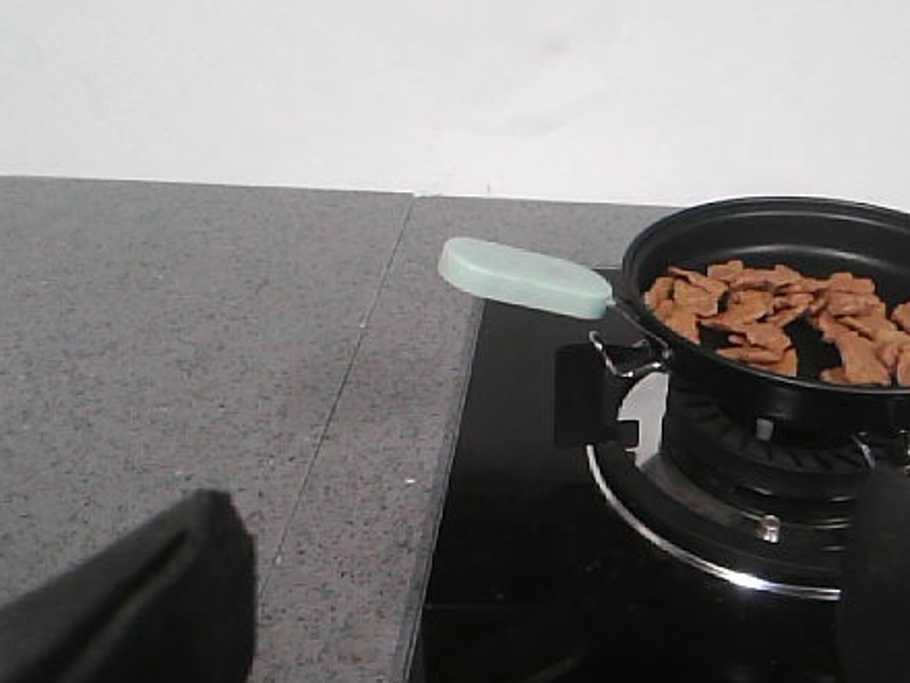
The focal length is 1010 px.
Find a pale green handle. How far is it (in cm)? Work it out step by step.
Position in the image: (497, 272)
Edge pixels: (442, 259), (611, 298)
Span in pixels = sqrt((611 - 442)^2 + (298 - 259)^2) = 173 px
Actual span: about 6.3 cm
Depth = focal length * actual span / span in pixels = 1010 * 6.3 / 173 = 36.8 cm
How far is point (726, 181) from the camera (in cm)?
68.0
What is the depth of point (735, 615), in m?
0.372
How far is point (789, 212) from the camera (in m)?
0.483
